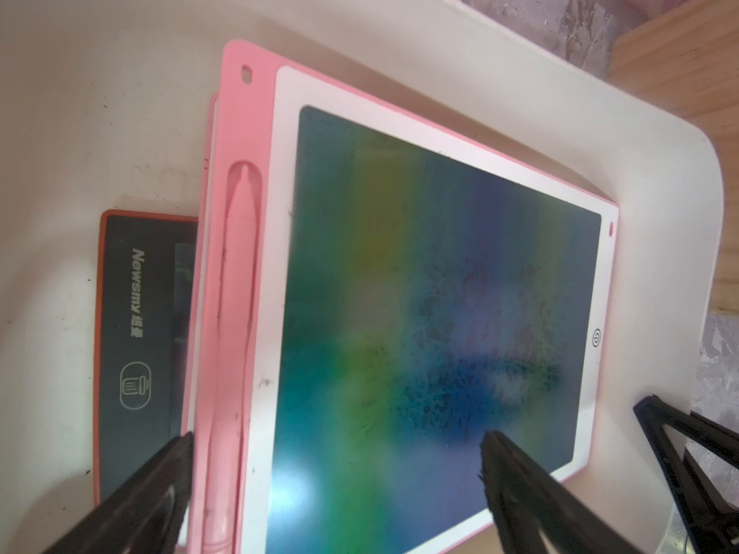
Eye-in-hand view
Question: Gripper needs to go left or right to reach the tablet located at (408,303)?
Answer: Right

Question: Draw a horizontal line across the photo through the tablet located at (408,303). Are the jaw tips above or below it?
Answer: Below

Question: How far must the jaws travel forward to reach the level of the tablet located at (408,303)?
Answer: 52 mm

